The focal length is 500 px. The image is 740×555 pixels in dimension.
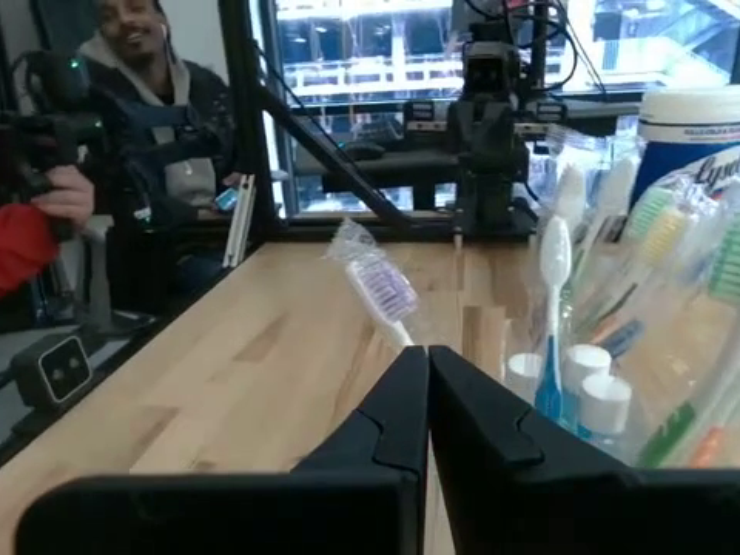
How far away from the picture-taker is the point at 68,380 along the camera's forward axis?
1.366 feet

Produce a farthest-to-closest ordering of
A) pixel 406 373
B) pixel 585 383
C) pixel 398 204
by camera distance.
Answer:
pixel 398 204 → pixel 585 383 → pixel 406 373

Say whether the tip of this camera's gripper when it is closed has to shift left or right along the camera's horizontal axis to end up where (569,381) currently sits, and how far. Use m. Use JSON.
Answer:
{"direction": "right", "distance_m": 0.084}

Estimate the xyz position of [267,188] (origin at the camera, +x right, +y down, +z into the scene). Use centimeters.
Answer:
(-15.9, -13.8, 78.6)

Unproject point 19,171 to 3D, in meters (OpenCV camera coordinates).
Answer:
(-0.338, -0.102, 0.490)

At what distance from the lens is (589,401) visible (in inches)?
9.12

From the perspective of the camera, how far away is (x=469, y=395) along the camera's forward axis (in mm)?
79

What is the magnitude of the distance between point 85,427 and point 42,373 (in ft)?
0.210

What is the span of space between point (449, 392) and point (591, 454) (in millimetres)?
26

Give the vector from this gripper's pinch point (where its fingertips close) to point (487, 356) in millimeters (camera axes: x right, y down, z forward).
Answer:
(88, 50, 322)

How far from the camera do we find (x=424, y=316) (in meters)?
0.502

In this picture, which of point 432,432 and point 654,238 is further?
point 654,238

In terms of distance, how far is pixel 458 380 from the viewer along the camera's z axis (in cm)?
8.5

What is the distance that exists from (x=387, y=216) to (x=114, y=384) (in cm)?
46.6

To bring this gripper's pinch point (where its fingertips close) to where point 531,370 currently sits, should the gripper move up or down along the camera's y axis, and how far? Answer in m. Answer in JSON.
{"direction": "down", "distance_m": 0.029}

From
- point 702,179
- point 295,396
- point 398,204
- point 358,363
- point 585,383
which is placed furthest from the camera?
point 398,204

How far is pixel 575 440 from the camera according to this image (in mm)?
64

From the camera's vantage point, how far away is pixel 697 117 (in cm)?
48.8

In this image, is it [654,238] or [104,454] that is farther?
[104,454]

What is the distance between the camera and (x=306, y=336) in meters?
0.478

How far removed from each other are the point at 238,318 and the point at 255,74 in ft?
1.265

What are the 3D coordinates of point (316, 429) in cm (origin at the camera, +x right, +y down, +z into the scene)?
(-3.8, 10.8, 35.8)

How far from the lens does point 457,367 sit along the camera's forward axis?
3.60 inches

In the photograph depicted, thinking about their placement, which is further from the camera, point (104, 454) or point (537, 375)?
point (104, 454)

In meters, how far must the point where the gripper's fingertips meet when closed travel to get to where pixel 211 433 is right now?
0.296

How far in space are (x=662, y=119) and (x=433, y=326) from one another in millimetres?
322

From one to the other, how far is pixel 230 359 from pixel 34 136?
0.289 meters
